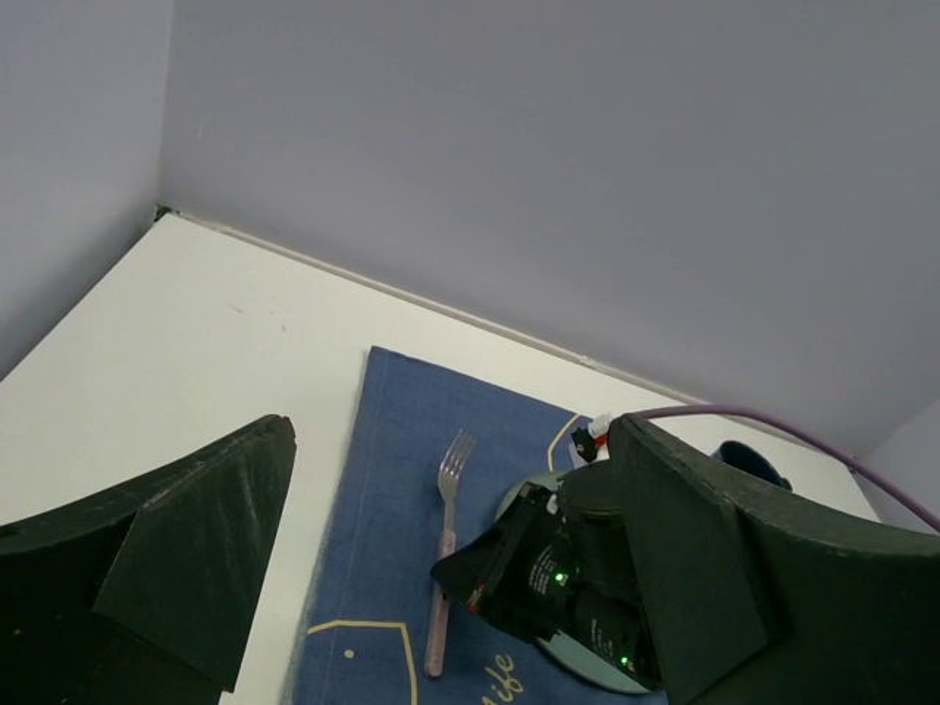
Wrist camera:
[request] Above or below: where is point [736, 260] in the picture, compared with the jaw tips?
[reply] above
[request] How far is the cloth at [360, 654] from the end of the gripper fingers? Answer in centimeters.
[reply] 33.3 cm
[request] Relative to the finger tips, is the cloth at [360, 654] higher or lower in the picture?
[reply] lower
